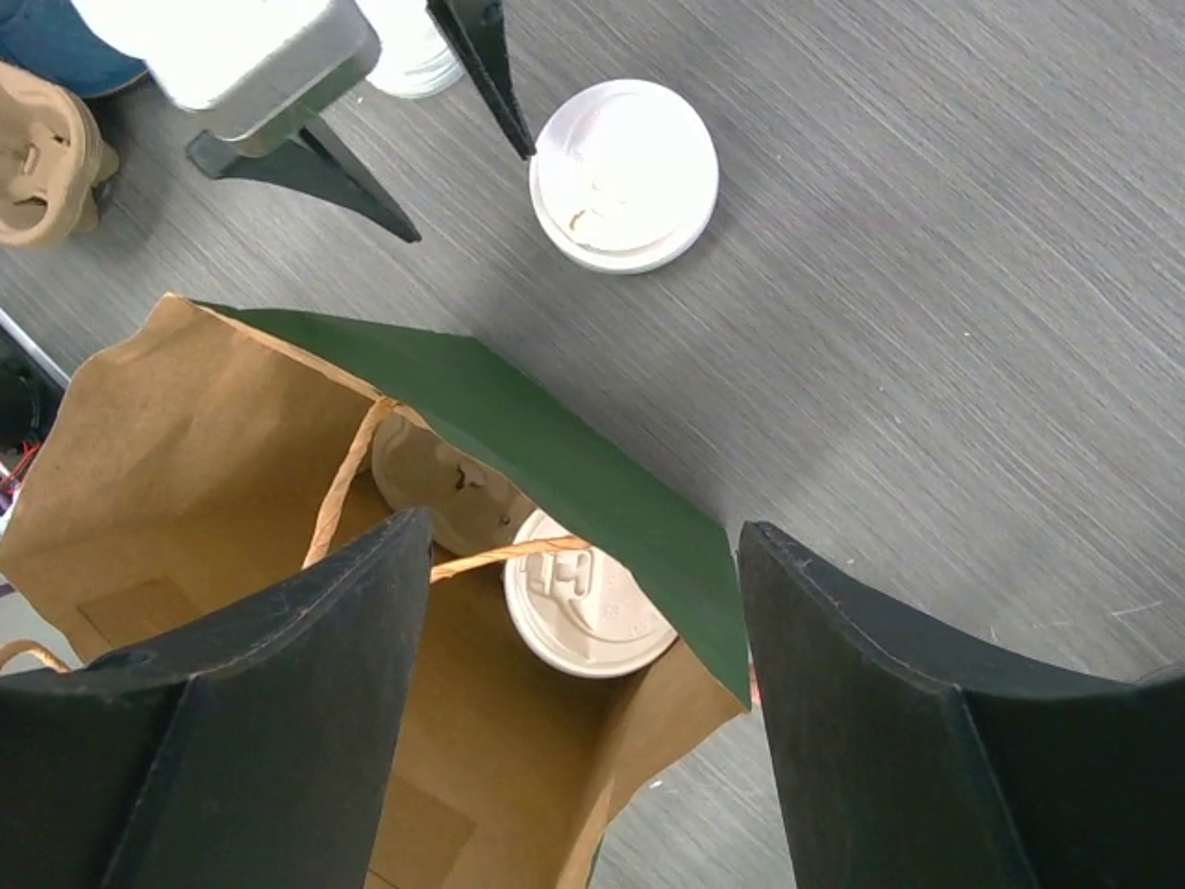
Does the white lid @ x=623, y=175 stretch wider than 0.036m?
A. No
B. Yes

B

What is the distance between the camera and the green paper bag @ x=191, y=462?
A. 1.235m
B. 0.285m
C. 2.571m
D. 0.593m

B

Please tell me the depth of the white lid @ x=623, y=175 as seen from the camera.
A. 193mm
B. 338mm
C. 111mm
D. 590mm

B

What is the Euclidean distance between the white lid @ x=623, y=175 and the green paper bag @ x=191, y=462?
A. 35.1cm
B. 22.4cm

B

